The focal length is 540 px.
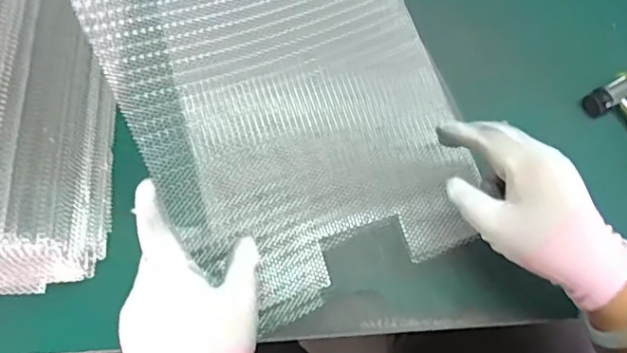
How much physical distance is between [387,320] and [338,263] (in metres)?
0.06

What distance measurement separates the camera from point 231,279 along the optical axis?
1.236ft

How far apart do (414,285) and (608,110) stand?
256mm

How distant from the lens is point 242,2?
45.3 centimetres

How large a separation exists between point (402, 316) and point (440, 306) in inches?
1.38

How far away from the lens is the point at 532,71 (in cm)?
53.5

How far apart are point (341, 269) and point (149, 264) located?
169 millimetres

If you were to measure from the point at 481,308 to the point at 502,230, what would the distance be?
0.385 feet

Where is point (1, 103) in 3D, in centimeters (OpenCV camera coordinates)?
(-20.4, -4.9, 37.7)

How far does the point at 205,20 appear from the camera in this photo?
443 mm

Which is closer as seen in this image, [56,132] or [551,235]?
[551,235]

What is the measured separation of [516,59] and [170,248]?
39.3cm

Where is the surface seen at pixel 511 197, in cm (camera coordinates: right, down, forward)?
(14.3, 1.6, 37.4)

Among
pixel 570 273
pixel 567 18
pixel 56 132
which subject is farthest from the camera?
pixel 567 18

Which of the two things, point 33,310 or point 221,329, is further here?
point 33,310

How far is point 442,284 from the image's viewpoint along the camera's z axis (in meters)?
0.47

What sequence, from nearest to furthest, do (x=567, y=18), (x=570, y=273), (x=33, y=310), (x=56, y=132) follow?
(x=570, y=273), (x=56, y=132), (x=567, y=18), (x=33, y=310)

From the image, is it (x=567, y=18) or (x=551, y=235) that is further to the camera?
(x=567, y=18)

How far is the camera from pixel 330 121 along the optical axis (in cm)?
47.5

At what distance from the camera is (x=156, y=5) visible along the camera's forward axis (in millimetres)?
430

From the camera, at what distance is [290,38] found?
0.46m

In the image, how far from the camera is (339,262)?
47.4 centimetres

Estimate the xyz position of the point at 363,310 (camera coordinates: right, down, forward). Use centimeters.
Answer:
(4.4, 11.5, 46.6)
